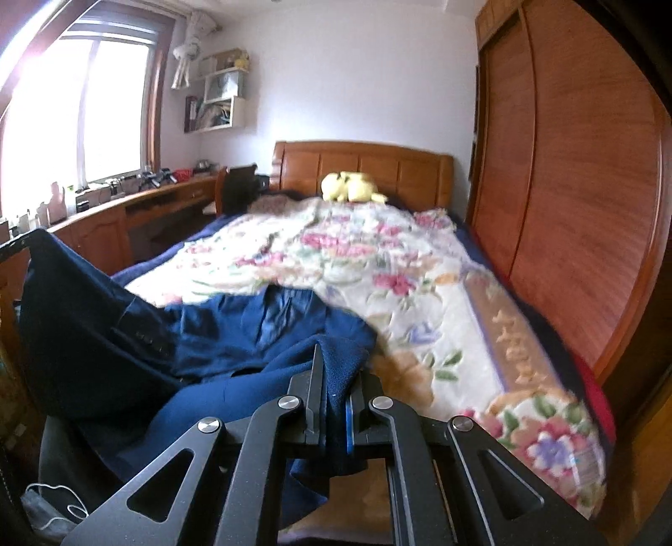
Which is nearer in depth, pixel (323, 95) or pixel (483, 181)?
pixel (483, 181)
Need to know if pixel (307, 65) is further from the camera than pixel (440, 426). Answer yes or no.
Yes.
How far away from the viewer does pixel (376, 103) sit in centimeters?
162
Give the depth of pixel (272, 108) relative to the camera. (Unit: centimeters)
174
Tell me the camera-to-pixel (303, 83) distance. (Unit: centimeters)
162
